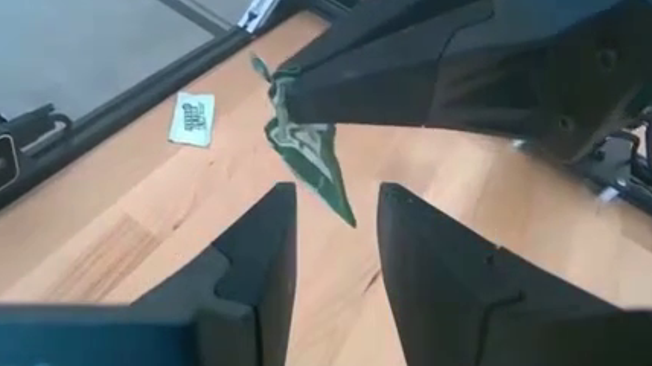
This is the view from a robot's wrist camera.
Q: What distance is the pale green packet from the camera at?
A) 12 cm B) 6 cm
A: A
Q: pointing line of jaws within 2 cm of the pale green packet
A) No B) Yes
A: B
